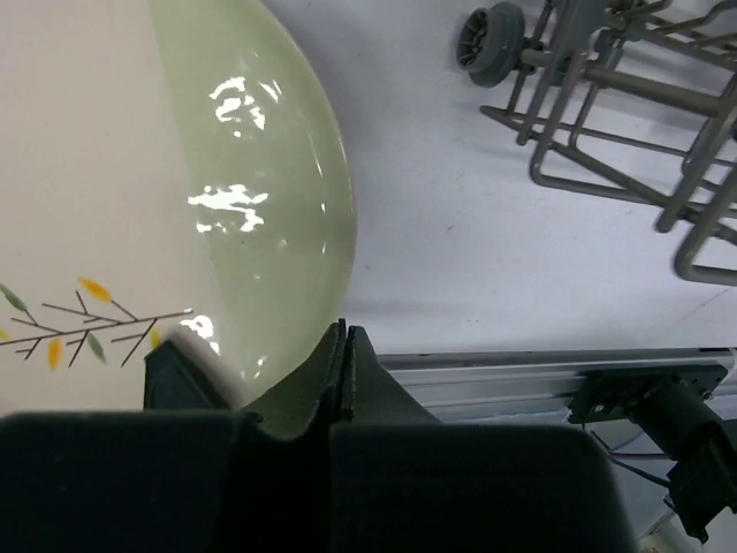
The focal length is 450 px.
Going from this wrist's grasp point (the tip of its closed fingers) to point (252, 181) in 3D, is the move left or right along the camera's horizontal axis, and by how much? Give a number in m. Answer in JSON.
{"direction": "left", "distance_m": 0.051}

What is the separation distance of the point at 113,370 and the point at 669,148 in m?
0.389

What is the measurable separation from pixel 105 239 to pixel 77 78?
0.075m

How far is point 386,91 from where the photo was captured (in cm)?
23.1

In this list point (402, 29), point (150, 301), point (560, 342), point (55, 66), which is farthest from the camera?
point (560, 342)

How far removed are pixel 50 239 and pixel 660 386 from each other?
1.741ft

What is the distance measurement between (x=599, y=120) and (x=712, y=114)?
0.613 ft

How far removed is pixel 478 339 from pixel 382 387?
0.936 ft

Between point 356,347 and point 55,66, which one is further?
point 55,66

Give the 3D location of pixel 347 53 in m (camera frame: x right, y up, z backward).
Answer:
(-0.009, 0.109, -0.216)

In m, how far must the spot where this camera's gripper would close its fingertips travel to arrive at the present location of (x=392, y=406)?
0.069

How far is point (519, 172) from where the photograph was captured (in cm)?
28.3

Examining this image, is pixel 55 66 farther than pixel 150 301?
No

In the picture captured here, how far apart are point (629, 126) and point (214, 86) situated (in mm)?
252

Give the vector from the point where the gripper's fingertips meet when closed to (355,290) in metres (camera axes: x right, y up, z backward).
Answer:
(-0.002, 0.010, -0.149)

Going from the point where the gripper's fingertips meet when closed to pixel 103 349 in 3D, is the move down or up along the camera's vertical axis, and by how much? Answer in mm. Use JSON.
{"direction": "down", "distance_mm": 23}

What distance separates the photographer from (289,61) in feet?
0.645

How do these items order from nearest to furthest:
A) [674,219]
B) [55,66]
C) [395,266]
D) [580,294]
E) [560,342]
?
[674,219] → [55,66] → [395,266] → [580,294] → [560,342]

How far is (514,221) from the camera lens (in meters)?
0.304

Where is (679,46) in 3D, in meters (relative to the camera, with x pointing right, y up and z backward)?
(0.158, 0.117, -0.225)

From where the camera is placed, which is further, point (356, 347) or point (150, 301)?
point (150, 301)

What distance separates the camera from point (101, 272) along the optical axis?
232 millimetres

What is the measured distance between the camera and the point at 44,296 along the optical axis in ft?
0.759

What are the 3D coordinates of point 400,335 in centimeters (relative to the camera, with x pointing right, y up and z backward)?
(2.5, -4.2, -33.5)

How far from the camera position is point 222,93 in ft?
0.654

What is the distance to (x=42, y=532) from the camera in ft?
0.094

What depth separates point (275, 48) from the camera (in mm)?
193
